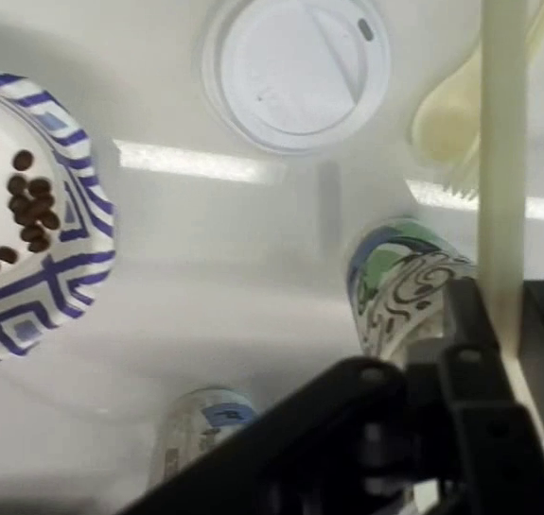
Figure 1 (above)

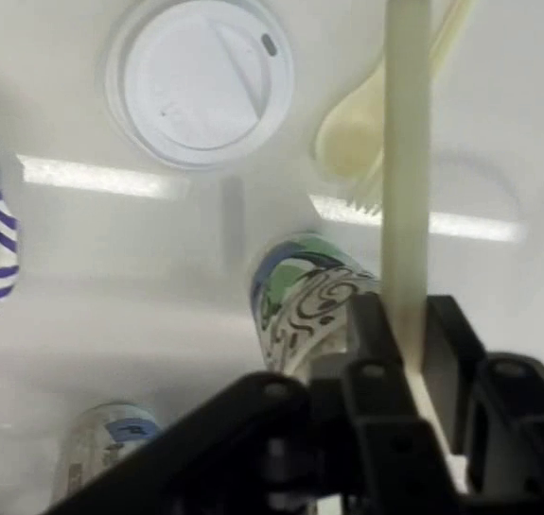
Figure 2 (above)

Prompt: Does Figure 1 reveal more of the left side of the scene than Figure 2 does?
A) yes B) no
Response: A

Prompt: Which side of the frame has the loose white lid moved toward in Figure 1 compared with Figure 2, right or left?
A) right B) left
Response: A

